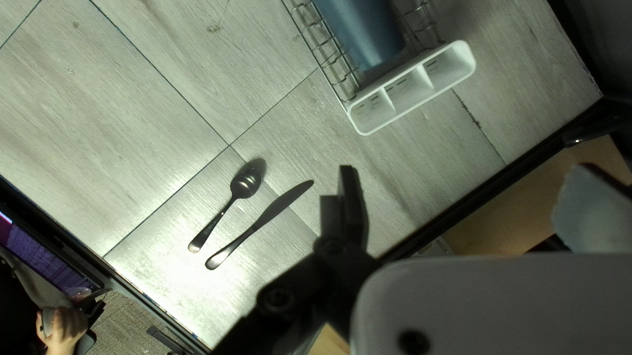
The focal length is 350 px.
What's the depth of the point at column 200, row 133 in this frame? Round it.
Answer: 21 inches, roughly.
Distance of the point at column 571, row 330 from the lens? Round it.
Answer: The camera is 3 inches from the point at column 571, row 330.
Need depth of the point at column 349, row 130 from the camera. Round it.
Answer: It's about 21 inches away.
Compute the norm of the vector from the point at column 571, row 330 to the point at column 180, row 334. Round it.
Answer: Roughly 28 inches.
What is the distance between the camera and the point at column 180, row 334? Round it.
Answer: The depth is 26 inches.
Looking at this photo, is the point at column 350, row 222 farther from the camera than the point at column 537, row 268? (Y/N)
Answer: Y
